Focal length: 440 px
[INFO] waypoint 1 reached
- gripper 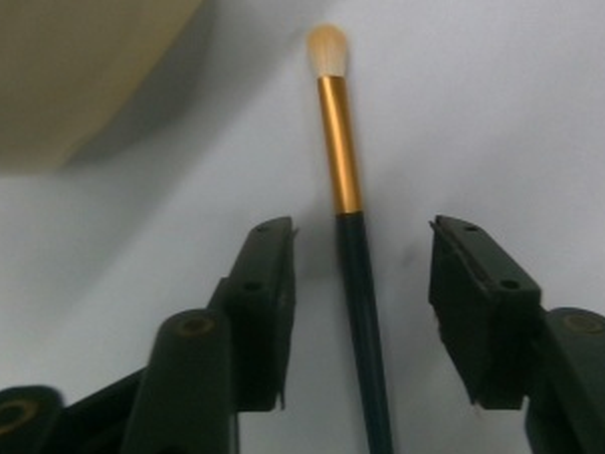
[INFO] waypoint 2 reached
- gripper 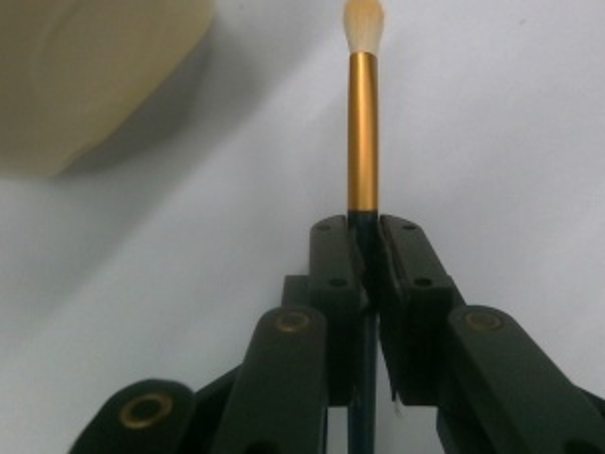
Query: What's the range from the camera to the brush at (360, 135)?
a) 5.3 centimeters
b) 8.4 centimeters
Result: b
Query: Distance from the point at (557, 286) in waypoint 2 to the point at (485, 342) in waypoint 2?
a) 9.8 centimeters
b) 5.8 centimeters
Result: a
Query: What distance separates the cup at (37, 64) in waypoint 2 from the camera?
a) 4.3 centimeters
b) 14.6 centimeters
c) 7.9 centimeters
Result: c
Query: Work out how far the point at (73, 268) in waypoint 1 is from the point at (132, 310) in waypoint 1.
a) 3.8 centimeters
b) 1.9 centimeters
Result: b
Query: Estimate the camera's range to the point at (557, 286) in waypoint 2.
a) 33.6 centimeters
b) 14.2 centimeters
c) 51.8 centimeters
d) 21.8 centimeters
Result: b
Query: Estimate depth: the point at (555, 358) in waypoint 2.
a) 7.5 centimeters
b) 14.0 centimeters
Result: b
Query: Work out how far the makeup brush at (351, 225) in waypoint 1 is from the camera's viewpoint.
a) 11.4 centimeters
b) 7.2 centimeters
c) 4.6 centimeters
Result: a
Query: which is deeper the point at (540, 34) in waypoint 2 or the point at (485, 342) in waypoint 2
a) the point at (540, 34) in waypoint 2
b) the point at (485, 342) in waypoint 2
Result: a
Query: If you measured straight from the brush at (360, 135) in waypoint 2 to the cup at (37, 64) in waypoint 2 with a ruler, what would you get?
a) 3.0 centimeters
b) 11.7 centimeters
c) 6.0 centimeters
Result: c
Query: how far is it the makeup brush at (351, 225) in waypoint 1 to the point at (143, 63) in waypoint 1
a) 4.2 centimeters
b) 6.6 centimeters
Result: b
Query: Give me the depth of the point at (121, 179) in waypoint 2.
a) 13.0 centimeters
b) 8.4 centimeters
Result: a
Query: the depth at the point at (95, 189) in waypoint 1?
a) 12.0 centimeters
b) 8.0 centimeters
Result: a
